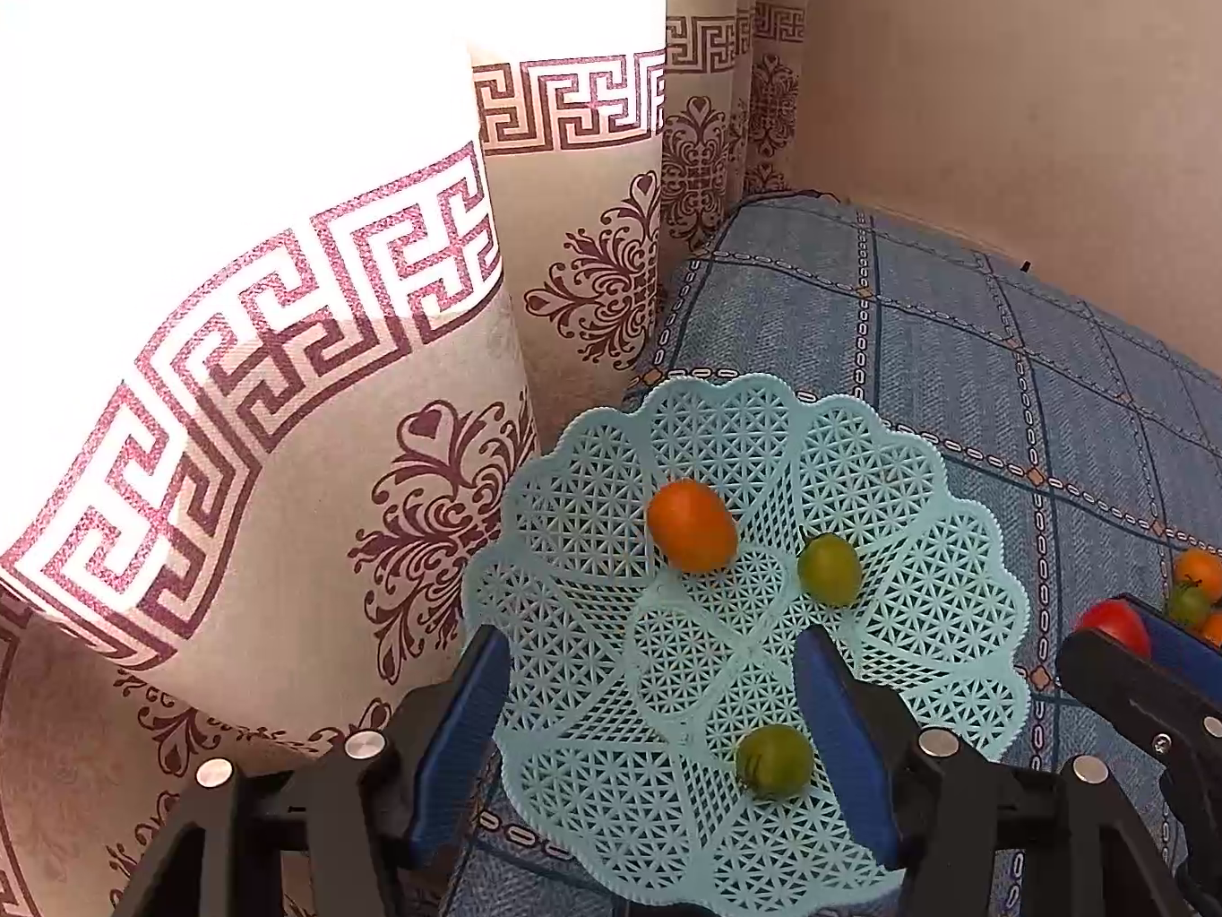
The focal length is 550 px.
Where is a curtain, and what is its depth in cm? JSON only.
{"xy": [296, 341], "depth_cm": 11.1}
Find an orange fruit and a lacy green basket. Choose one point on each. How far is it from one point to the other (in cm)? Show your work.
Orange fruit: pixel (692, 524), depth: about 22.7 cm
Lacy green basket: pixel (941, 484), depth: about 22.0 cm
Offset across the image: about 11.3 cm
Depth offset = 22.7 - 22.0 = 0.7 cm
Straight-line distance = sqrt(offset across the image^2 + depth offset^2) = sqrt(11.3^2 + 0.7^2) = 11.3 cm
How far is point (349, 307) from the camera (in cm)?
11.6
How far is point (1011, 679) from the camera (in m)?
0.17
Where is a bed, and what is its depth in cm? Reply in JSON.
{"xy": [1057, 376], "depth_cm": 33.1}
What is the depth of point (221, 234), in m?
0.08
